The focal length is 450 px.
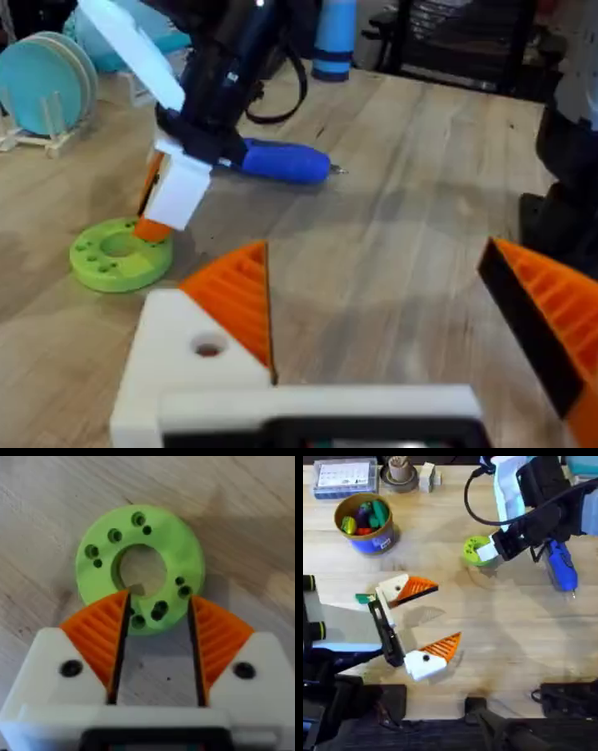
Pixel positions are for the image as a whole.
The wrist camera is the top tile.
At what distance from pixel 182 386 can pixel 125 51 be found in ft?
0.889

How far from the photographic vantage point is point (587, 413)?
0.145m

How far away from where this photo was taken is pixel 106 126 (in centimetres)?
64.4

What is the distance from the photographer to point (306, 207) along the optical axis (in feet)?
1.708

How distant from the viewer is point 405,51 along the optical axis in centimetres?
185.7

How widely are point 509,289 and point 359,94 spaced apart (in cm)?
70.5

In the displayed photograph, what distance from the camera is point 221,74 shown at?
339 millimetres

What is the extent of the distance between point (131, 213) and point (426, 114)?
53.4cm

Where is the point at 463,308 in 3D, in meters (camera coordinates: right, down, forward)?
(0.146, 0.076, 0.414)

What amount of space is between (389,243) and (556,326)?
31.8cm

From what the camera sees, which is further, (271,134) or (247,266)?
(271,134)

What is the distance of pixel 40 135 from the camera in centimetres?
59.3

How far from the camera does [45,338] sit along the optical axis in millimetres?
337

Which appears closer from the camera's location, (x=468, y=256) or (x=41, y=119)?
(x=468, y=256)

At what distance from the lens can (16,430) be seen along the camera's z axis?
0.915ft

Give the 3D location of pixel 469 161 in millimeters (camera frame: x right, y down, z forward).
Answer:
(241, -89, 658)
